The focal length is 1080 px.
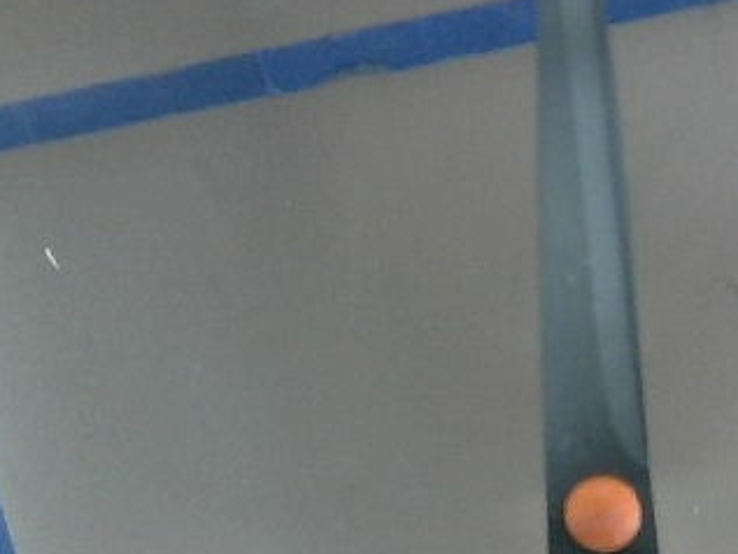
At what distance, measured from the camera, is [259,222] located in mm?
261

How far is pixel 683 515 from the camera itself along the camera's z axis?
9.92 inches

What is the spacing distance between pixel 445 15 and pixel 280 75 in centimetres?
4.0

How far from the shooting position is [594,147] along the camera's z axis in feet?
0.481

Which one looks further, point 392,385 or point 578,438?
point 392,385

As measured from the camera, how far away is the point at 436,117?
25.3cm

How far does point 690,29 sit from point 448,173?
6.4cm

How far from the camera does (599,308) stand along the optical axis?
142 millimetres

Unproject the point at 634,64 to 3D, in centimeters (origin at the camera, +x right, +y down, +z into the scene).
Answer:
(6.0, -4.9, 24.5)

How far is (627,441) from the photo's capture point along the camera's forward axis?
13.9 centimetres

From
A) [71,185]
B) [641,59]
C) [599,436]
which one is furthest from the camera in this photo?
[71,185]

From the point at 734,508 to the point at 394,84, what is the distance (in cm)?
12.9

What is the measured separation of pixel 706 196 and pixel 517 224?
4.4 cm

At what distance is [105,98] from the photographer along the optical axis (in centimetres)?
26.4

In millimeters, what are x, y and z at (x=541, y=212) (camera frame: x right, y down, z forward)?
(24, -9, 150)

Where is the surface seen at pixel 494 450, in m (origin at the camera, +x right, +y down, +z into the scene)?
(0.030, 0.042, 0.258)

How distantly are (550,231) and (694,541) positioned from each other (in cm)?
13.7

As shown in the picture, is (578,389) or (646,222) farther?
(646,222)

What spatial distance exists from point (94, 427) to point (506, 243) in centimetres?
11.0

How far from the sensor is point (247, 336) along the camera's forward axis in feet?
0.867

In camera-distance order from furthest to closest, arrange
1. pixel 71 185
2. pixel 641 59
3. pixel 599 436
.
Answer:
pixel 71 185
pixel 641 59
pixel 599 436

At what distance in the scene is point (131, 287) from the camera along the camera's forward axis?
26.7cm
